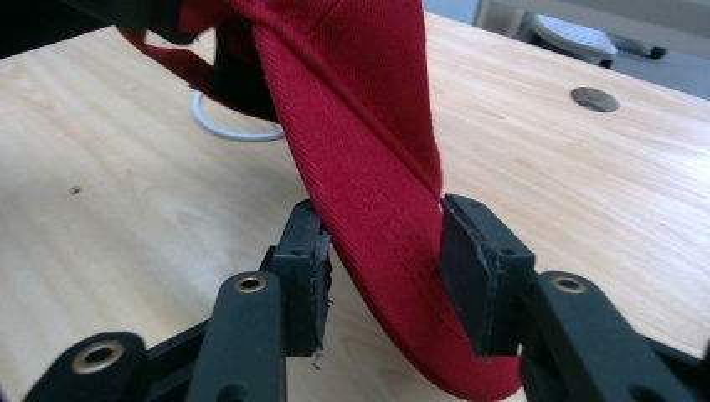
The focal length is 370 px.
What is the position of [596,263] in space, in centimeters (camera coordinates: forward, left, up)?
(25.3, -17.0, -4.4)

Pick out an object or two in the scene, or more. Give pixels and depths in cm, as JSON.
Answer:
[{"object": "brim", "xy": [369, 151], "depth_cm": 12.7}]

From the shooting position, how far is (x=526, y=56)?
1.517ft

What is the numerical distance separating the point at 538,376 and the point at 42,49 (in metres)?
0.588

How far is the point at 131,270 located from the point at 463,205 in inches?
8.89

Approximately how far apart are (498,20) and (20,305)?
67.78 inches

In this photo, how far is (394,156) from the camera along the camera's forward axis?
0.148 m

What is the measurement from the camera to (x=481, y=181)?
303 millimetres

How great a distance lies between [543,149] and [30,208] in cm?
42.3

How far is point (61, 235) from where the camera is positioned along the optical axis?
0.830ft

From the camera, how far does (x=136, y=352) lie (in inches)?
2.15

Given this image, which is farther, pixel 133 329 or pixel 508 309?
pixel 133 329

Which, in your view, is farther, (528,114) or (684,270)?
(528,114)

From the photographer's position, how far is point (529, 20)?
1.723m

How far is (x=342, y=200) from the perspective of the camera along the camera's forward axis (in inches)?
3.86

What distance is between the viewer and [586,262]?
25.4 cm

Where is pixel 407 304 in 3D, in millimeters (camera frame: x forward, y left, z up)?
(98, -14, -28)

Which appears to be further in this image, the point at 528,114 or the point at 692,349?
the point at 528,114
